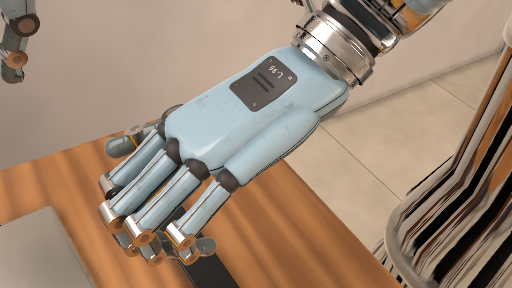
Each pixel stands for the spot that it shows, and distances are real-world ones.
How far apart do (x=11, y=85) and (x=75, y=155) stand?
573 millimetres

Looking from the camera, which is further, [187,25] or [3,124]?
[187,25]

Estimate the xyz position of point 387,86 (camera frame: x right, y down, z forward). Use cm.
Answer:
(51.2, -22.4, 186.3)

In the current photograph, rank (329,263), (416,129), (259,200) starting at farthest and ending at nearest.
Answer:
(416,129), (259,200), (329,263)

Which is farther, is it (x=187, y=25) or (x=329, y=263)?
(x=187, y=25)

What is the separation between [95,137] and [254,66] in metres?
0.97

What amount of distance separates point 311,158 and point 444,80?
791mm

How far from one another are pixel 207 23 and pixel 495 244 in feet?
2.90

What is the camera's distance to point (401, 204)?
663mm

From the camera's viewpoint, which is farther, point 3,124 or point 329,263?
point 3,124

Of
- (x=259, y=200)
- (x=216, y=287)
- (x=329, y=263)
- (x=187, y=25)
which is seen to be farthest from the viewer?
(x=187, y=25)

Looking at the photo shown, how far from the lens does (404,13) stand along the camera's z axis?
322 millimetres

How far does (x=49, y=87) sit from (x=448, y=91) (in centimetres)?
153.5

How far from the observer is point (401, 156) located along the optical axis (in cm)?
165.4

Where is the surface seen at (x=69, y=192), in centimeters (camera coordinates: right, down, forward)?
(-20.2, 5.2, 51.7)

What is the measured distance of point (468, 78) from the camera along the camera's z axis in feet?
6.69

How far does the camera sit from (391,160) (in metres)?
1.64

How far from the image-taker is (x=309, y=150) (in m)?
1.65

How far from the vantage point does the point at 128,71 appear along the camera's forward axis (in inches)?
45.72

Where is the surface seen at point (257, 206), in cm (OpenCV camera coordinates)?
(0.2, 6.8, 52.0)

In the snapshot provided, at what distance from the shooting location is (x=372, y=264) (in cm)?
47.5

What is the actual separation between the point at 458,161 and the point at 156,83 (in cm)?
84.7

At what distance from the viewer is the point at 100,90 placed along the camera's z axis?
3.774 ft
